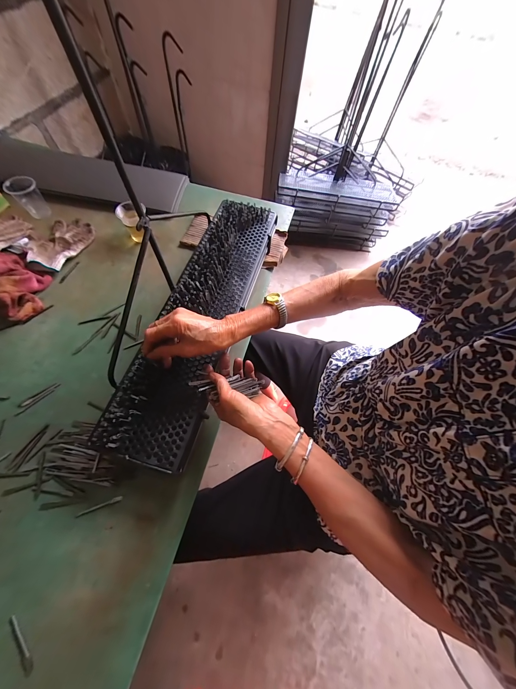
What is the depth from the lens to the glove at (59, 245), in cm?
58.2
